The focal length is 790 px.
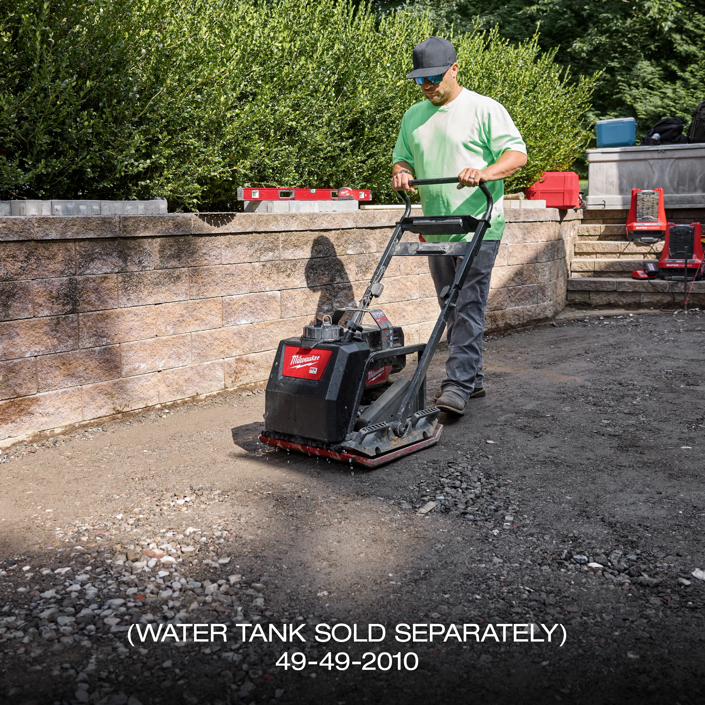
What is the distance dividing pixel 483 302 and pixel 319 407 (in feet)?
5.20

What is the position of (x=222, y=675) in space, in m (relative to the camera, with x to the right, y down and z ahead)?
(-0.37, 0.92, 2.24)

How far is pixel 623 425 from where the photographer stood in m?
4.71

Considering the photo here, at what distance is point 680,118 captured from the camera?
53.8 feet

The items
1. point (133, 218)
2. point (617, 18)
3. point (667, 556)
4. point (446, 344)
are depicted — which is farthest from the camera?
point (617, 18)

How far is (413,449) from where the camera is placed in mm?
4148

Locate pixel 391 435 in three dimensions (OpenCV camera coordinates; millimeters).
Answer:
(199, 427, 4035)

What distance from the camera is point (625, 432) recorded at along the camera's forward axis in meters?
4.57

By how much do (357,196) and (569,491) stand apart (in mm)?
3408

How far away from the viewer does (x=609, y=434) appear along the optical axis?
4527mm

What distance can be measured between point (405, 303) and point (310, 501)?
11.5 ft

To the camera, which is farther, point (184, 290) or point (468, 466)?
point (184, 290)

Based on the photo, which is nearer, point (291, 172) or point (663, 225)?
point (291, 172)

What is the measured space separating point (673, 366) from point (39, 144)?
15.9 feet

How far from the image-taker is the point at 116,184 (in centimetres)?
516

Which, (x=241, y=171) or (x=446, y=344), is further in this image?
(x=446, y=344)

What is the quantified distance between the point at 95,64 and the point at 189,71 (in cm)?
67

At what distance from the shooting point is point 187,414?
5.02 metres

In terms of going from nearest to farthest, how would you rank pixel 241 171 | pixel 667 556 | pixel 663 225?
pixel 667 556 → pixel 241 171 → pixel 663 225

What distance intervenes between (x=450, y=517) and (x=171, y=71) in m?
3.51

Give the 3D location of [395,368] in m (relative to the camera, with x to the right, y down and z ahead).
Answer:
(0.23, 0.09, 4.30)

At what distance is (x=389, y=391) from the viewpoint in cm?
409

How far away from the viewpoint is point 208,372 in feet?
17.4
